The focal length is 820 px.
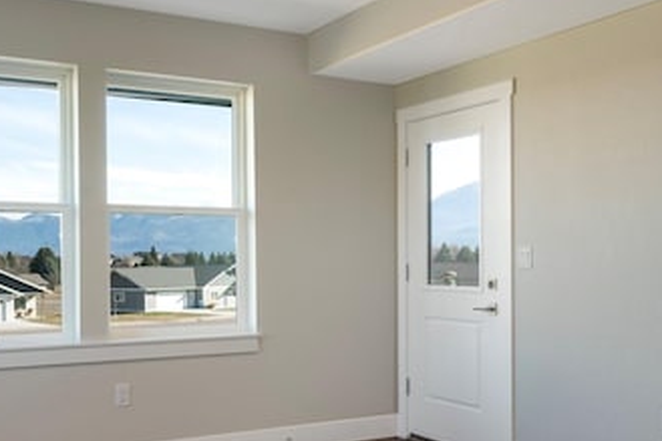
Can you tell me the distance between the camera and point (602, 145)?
13.2 feet

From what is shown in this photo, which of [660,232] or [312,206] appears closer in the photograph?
[660,232]

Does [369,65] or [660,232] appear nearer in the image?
[660,232]

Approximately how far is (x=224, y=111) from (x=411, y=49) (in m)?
1.29

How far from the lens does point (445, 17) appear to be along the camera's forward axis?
400cm

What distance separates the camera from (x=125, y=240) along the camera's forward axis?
4.78m

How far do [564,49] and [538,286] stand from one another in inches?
49.2

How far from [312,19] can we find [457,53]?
2.97ft

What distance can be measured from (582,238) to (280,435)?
221cm

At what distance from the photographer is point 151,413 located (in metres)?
4.67

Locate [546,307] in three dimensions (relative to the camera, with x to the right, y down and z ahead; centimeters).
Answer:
(115, 46, 428)

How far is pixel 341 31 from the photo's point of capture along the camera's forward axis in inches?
193

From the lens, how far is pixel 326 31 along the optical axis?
506 centimetres

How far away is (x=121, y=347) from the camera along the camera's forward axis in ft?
15.1

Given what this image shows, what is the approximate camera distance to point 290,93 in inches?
205

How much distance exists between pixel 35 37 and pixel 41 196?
0.85 meters

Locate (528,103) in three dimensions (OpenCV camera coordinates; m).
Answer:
(1.08, -0.64, 4.46)

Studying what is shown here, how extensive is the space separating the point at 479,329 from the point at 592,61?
164cm

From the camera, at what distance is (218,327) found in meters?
5.06

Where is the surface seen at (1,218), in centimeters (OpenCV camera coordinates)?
(-177, -1, 447)
